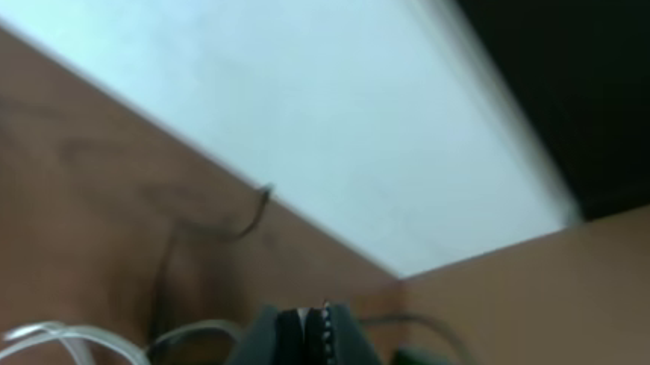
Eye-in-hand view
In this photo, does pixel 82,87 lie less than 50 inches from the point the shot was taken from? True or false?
true
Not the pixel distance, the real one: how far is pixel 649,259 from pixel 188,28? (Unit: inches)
33.3 inches
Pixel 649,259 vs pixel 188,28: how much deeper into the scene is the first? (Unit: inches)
13.8 inches
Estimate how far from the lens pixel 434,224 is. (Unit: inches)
36.9 inches
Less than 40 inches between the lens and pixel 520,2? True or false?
true
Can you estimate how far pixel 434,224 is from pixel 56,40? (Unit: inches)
27.2 inches
